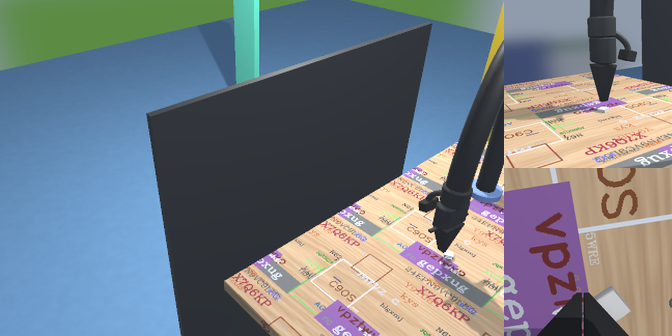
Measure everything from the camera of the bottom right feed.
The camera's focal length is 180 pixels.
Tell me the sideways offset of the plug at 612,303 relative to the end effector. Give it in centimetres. 1.9 cm right
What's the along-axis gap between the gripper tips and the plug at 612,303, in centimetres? 0.9 cm
